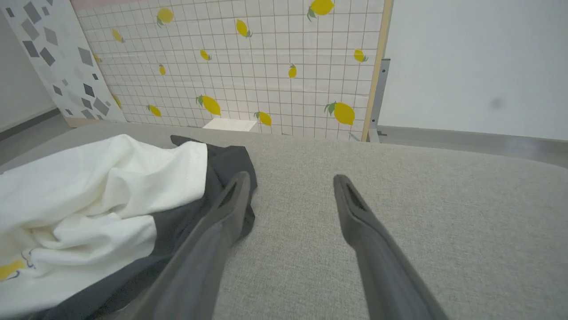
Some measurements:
Q: Tell me the distance from the camera to the point at (78,164). (Unit: m)
A: 0.216 m
Q: how much further is the point at (163,144) than the garment at (102,186) from the cam
(Unit: m)
A: 0.193 m
Q: I'd like the distance from the camera to the point at (301,245). (Unit: m)
A: 0.212 m
